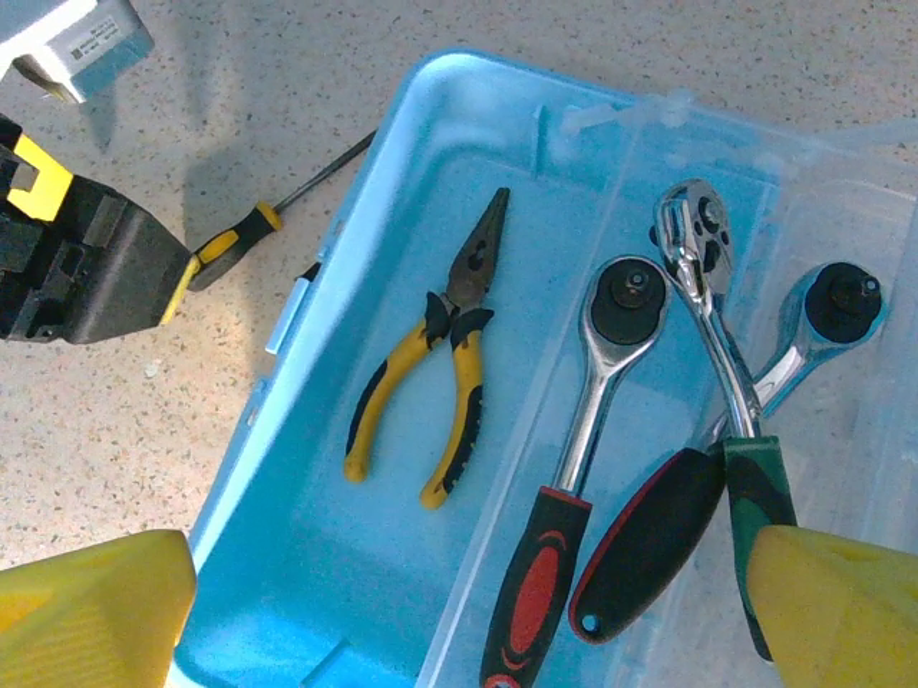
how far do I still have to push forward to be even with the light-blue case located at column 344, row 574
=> 117 mm in the pointing direction.
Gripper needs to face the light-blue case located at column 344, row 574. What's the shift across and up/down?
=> I'd say 55 mm left and 135 mm down.
